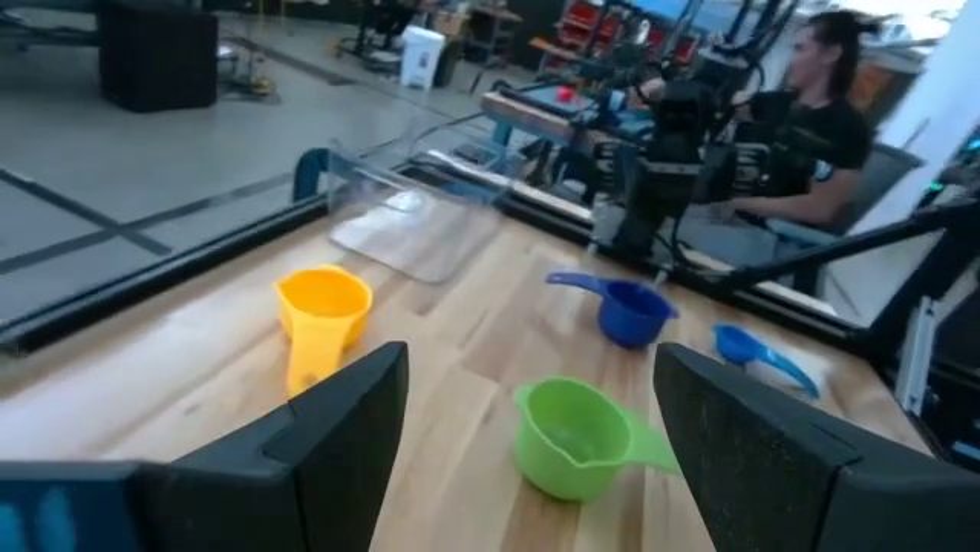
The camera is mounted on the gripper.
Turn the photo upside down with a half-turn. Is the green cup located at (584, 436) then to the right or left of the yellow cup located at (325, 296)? Left
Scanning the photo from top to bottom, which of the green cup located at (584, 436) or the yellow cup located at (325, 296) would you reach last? The green cup
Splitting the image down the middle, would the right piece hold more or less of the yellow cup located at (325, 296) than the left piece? Less
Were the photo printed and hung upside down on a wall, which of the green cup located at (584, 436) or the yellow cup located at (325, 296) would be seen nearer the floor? The yellow cup
